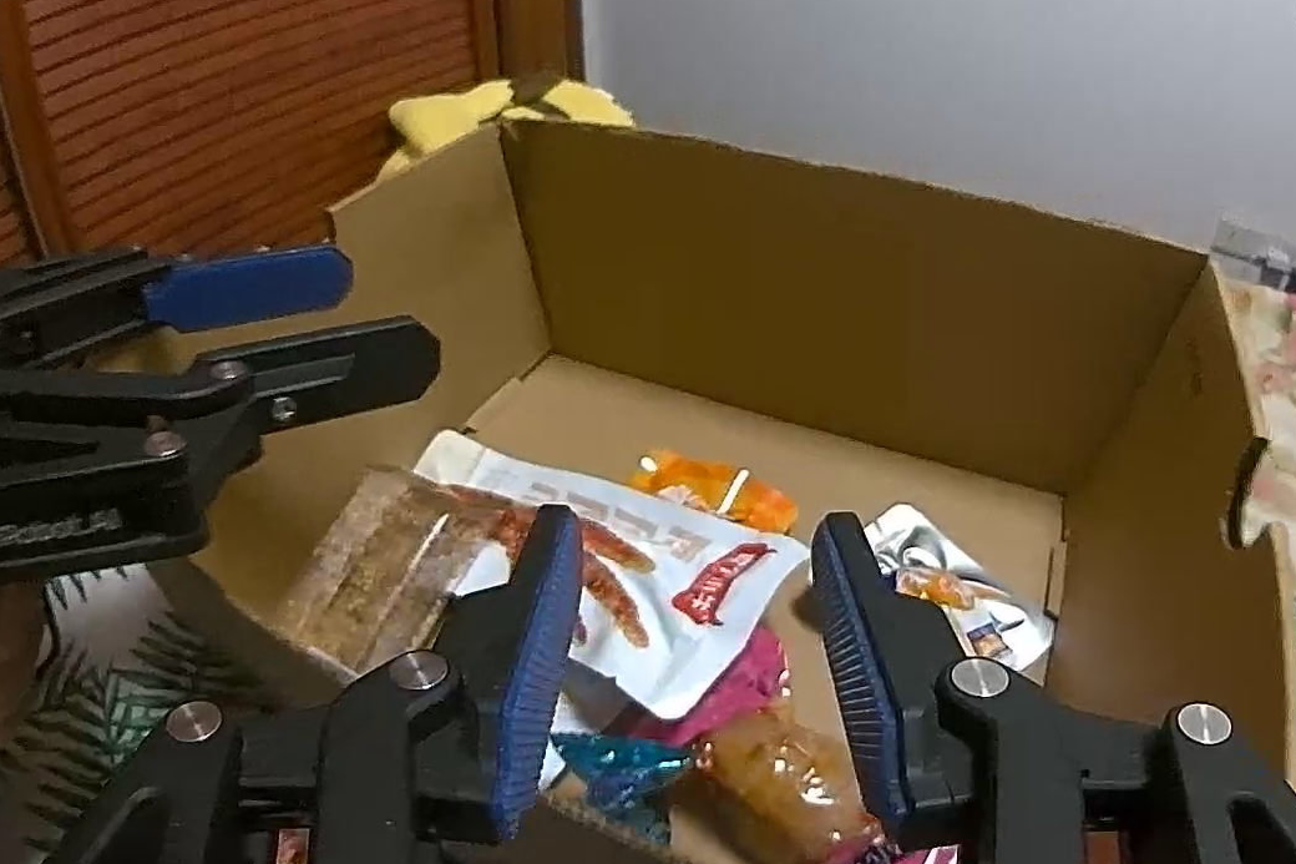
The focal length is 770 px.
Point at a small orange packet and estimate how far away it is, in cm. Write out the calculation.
Location: (704, 484)
Edges: (639, 462), (795, 514)
Size in the image = √((795 - 639)² + (514 - 462)²) = 164 px
Physical size ≈ 6.5 cm
Distance from the camera = focal length · physical size / size in the image = 770 · 6.5 / 164 = 30.5 cm
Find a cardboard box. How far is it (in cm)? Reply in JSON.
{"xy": [864, 338], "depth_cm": 30.6}
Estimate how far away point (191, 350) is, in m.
0.204
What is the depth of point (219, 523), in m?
0.220
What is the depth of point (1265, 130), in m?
1.384
